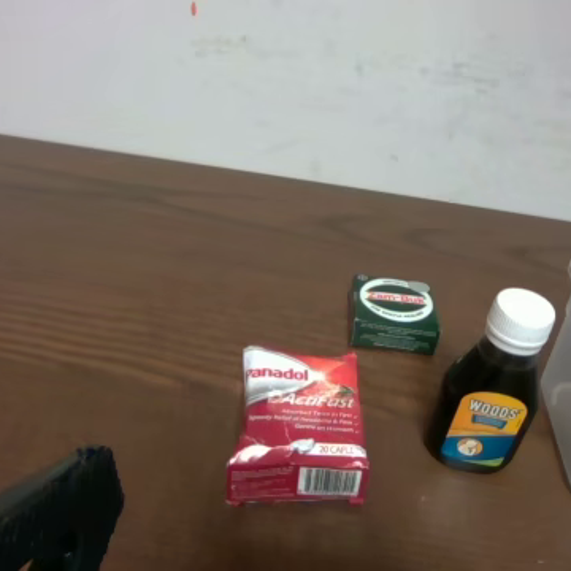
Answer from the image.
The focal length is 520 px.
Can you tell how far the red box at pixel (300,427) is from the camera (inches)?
10 inches.
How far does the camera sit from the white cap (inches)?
9 inches.
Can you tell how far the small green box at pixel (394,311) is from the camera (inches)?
15 inches.
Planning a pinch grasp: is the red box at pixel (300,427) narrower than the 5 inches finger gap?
Yes.
